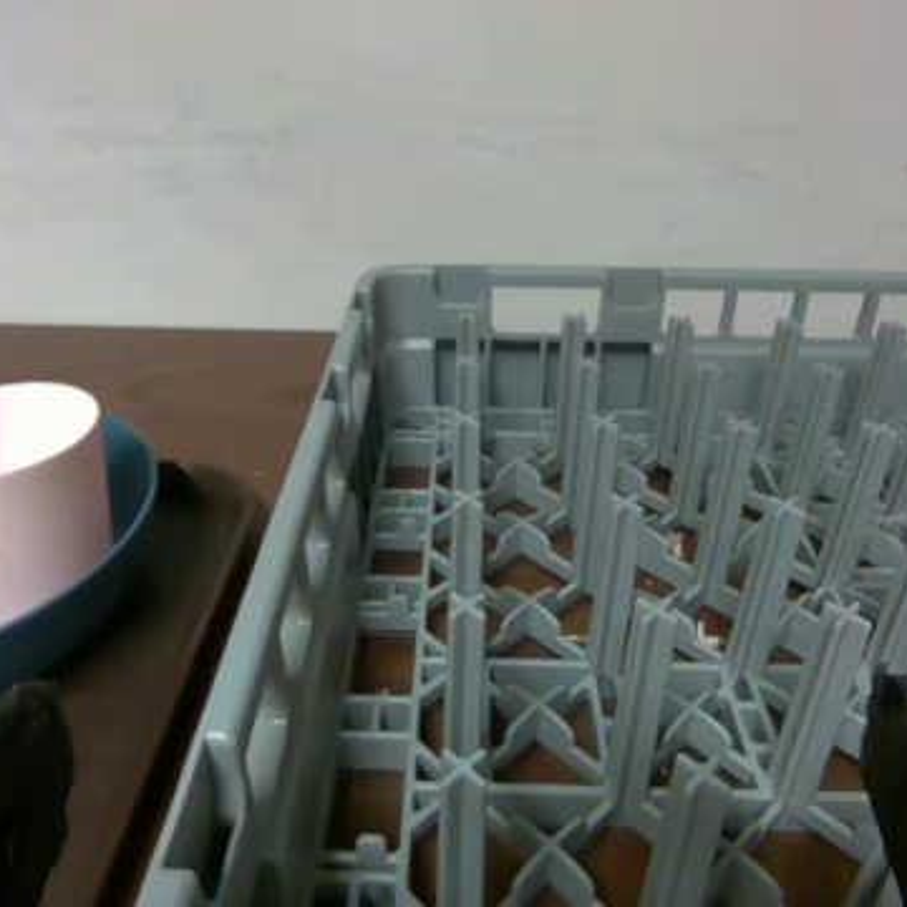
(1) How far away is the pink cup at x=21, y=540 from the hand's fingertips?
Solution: 0.257 m
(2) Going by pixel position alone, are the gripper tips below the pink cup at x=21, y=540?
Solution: yes
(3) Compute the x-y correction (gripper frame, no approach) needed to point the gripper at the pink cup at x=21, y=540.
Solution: 0.158 m left, 0.083 m down
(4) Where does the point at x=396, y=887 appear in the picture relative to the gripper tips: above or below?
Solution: below
